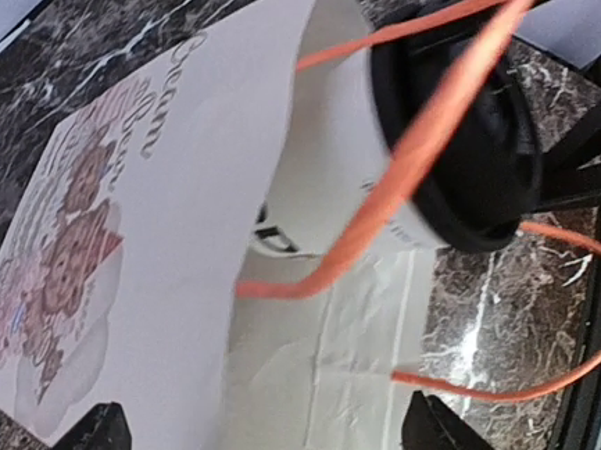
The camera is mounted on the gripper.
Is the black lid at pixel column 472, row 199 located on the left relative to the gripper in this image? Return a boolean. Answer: False
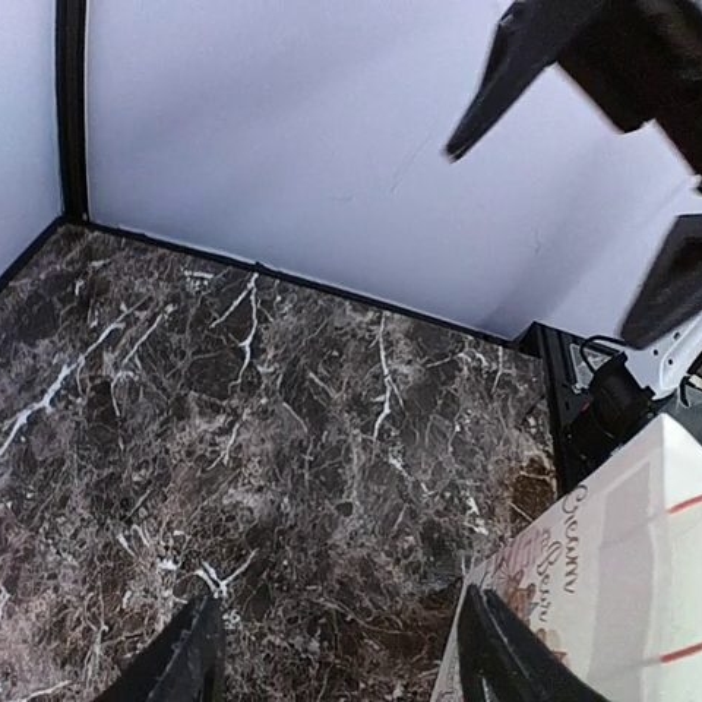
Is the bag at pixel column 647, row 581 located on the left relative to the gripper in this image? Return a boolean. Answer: False
